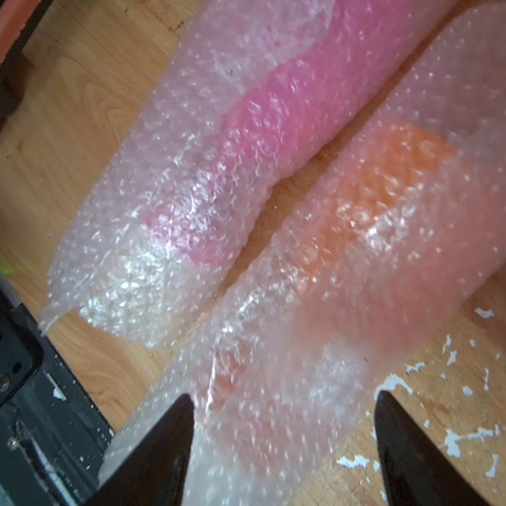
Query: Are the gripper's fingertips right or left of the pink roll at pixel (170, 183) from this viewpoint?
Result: right
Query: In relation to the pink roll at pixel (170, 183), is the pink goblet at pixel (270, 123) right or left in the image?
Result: right
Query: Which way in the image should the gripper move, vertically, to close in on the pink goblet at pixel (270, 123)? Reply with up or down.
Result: up
